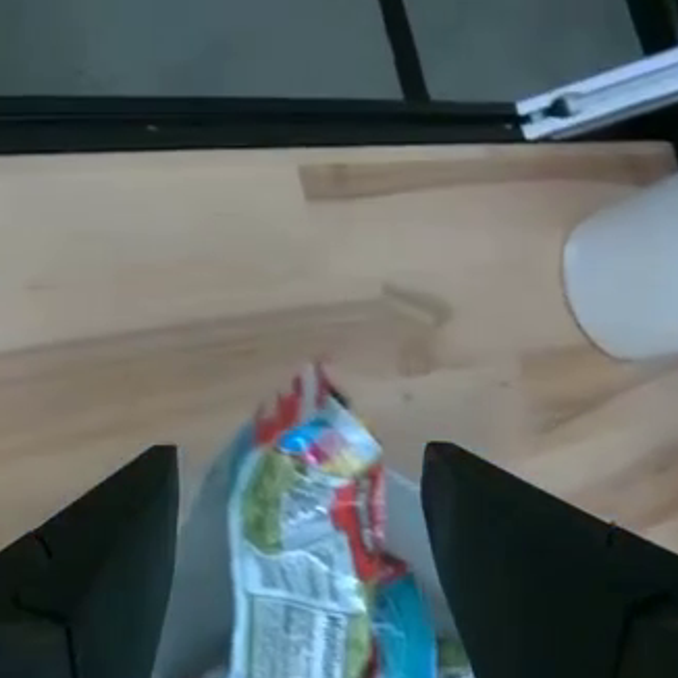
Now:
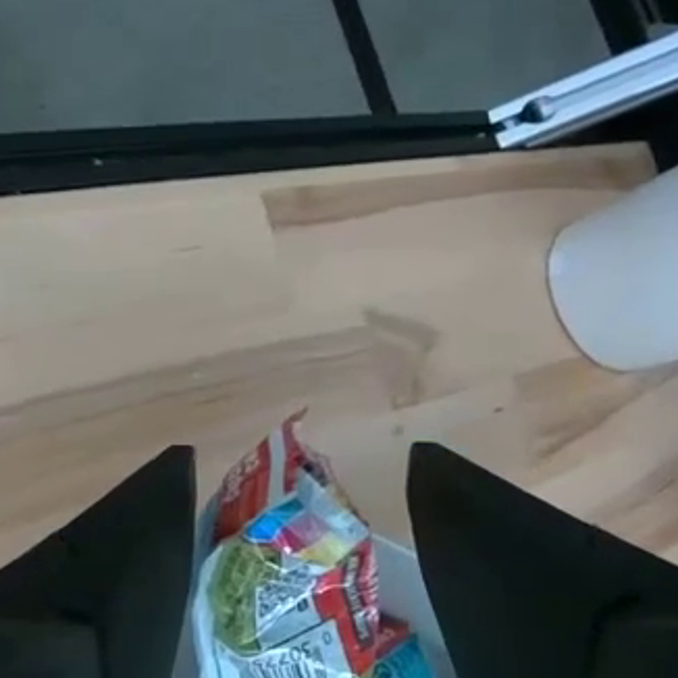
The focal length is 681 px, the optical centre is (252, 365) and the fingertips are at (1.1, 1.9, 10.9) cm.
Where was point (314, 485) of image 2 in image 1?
[340, 408]
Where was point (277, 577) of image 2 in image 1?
[302, 486]
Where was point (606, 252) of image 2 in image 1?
[620, 244]
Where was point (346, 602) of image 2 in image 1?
[357, 518]
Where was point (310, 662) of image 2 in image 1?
[323, 566]
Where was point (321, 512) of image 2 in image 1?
[344, 430]
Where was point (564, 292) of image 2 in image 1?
[575, 280]
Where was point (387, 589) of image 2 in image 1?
[392, 527]
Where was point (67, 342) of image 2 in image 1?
[112, 290]
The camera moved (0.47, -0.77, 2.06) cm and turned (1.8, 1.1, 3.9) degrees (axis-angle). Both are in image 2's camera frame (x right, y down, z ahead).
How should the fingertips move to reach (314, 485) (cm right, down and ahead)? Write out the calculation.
In image 1: (340, 408)
Lens distortion: small
Without the rotation = (340, 408) rotated by (-1.8, -1.1, -3.9) degrees = (330, 424)
Disparity in y = 424 - 485 = -61 px
Pixels from centre = 424 - 365 = 59 px
Depth = (focal length * move down - pixels from centre * move ahead) / disparity = (681 * (-0.77) - 59 * 2.06) / (-61) = (-524.37 - 121.54) / (-61) = -645.91 / (-61) = 10.6 cm
Right of the camera = (x - centre x) * depth / focal length = (314 - 252) * 10.6 / 681 = 1.0 cm
Down from the camera = (y - centre y) * depth / focal length = (485 - 365) * 10.6 / 681 = 1.9 cm
Offset = (right, down, depth) - fingertips = (1.0, 1.9, 10.6) - (1.1, 1.9, 10.9) = (-0.1, 0.0, -0.3) cm
Between the fingers? yes
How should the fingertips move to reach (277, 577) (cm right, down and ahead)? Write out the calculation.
In image 1: (302, 486)
Lens distortion: small
Without the rotation = (302, 486) rotated by (-1.8, -1.1, -3.9) degrees = (298, 505)
Disparity in y = 505 - 577 = -72 px
Pixels from centre = 505 - 365 = 140 px
Depth = (focal length * move down - pixels from centre * move ahead) / disparity = (681 * (-0.77) - 140 * 2.06) / (-72) = (-524.37 - 288.4) / (-72) = -812.77 / (-72) = 11.3 cm
Right of the camera = (x - centre x) * depth / focal length = (277 - 252) * 11.3 / 681 = 0.4 cm
Down from the camera = (y - centre y) * depth / focal length = (577 - 365) * 11.3 / 681 = 3.5 cm
Offset = (right, down, depth) - fingertips = (0.4, 3.5, 11.3) - (1.1, 1.9, 10.9) = (-0.7, 1.6, 0.4) cm
Between the fingers? maybe
